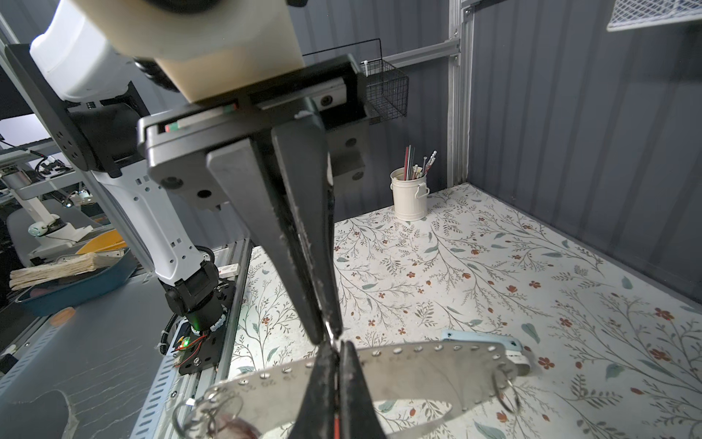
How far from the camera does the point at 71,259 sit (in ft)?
2.151

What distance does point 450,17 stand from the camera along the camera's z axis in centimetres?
65.6

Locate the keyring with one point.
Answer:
(417, 368)

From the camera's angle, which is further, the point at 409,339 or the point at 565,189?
the point at 565,189

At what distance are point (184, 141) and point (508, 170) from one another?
771 mm

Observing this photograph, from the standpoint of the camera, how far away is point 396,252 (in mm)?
589

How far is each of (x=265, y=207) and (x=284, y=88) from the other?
50 mm

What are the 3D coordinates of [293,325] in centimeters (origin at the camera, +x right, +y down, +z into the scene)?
(-8.8, 20.1, 47.7)

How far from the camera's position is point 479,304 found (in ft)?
1.405

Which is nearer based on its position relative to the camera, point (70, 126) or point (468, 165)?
point (70, 126)

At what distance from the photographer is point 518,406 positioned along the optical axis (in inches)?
11.94

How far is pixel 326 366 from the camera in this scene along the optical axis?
7.8cm

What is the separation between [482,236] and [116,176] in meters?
0.678

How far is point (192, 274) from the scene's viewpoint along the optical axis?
429 mm

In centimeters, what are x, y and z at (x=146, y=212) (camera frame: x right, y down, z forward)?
(-28.0, -0.3, 35.9)

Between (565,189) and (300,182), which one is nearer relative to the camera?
(300,182)

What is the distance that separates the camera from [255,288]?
0.589 meters

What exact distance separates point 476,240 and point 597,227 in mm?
212
